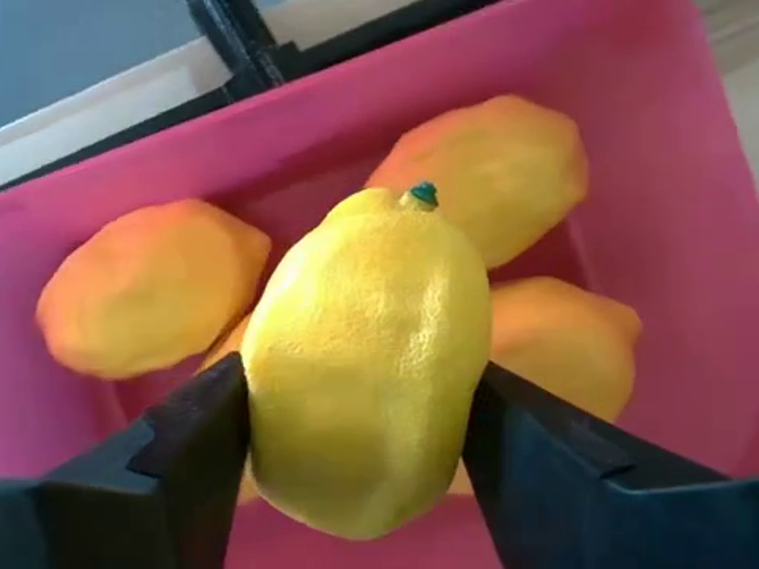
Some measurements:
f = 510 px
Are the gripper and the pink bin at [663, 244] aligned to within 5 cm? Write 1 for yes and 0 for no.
0
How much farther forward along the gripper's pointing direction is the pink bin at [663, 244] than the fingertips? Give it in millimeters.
35 mm ahead.
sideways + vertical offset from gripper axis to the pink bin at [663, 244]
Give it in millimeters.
Move 84 mm to the right and 20 mm up.
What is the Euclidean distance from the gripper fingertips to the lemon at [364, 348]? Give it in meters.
Approximately 0.028 m.
